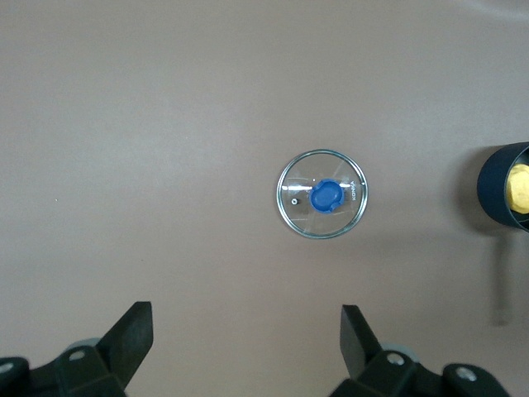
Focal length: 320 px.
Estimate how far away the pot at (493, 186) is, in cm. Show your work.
True size ≈ 14.0 cm
Edges: (502, 147), (502, 224)
Size in pixels = 224 − 147 = 77 px
Distance from the camera = focal length × true size / size in pixels = 320 × 14.0 / 77 = 58.2 cm
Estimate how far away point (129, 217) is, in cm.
63.1
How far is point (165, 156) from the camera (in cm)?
61.9
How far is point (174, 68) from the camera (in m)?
0.606
